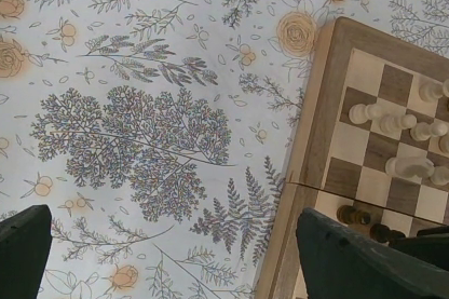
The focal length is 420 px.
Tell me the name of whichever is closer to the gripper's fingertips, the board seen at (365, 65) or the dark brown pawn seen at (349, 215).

The dark brown pawn

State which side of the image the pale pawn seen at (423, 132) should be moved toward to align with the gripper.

Left

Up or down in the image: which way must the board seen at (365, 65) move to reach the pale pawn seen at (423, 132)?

Down

